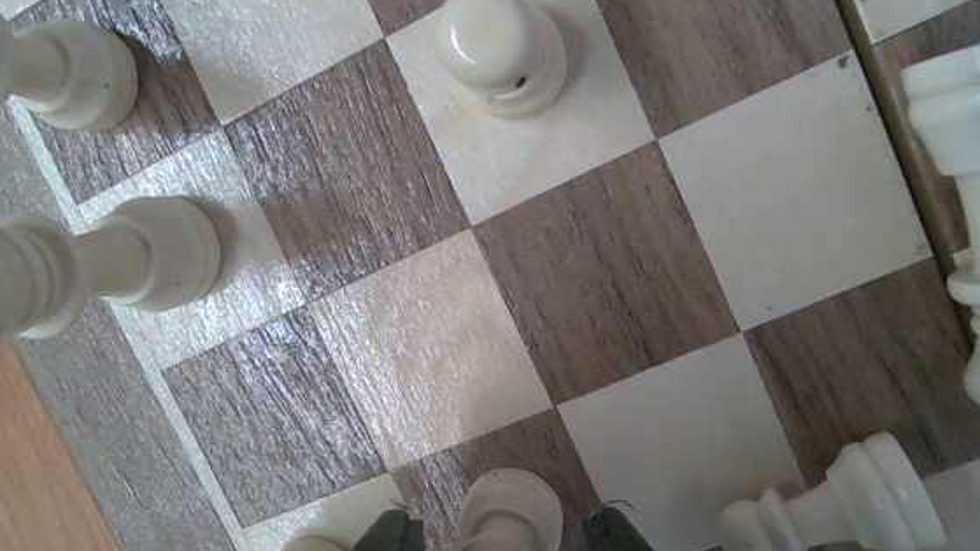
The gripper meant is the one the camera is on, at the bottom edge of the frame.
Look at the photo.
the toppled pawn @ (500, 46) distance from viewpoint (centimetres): 7.3
